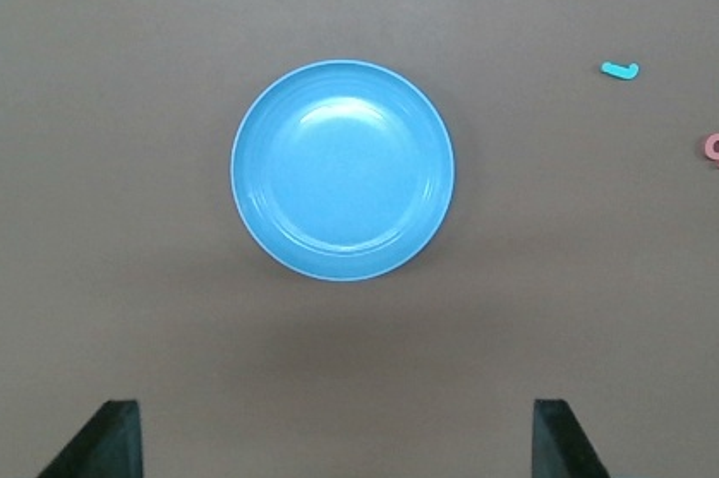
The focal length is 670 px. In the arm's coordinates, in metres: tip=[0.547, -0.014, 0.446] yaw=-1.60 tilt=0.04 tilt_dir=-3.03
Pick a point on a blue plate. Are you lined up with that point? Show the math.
Blue plate: pixel (344, 168)
Spot straight below the gripper: (367, 168)
Gap right in the image: about -0.021 m
Gap up in the image: about 0.000 m
Image right, in the arm's axes = (cos(yaw), sin(yaw)) = (cos(-1.60), sin(-1.60)) = (-0.029, -1.000)
Image up, in the arm's axes = (-sin(yaw), cos(yaw)) = (1.000, -0.029)
Move = gap right * image right + gap up * image up = -0.021 * (-0.029, -1.000) + 0.000 * (1.000, -0.029) = (0.001, 0.021) m
Goal = tip + move = (0.547, -0.014) + (0.001, 0.021) = (0.548, 0.007) m
Length of the move = sqrt(0.001^2 + 0.021^2) = 0.021 m
Lined up (within 0.02 m)? 0.021 >= 0.02, so no
